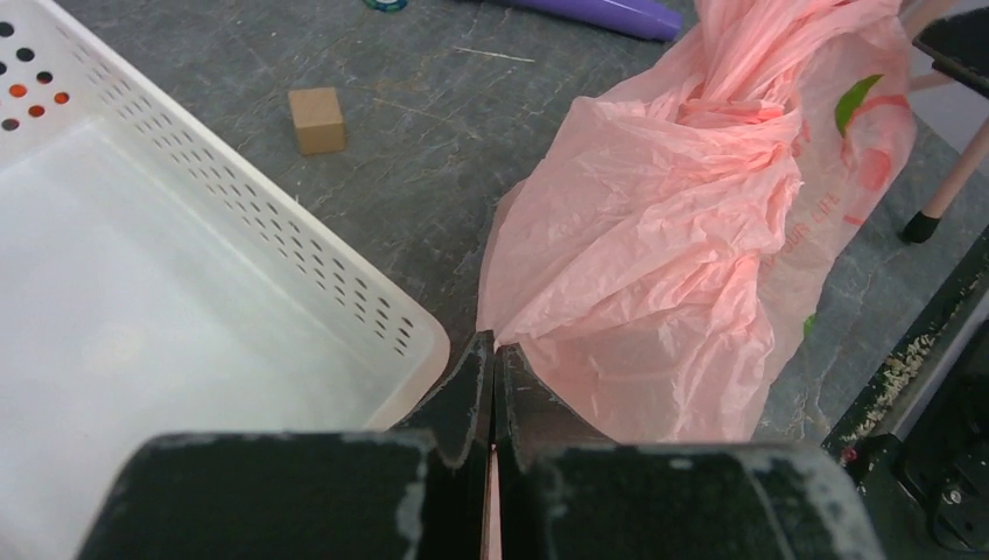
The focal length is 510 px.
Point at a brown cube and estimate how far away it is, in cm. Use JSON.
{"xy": [317, 117], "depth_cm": 32.5}
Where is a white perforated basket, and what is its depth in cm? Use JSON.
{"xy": [201, 317], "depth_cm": 28.7}
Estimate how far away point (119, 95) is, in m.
0.274
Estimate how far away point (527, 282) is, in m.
0.145
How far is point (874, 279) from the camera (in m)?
0.422
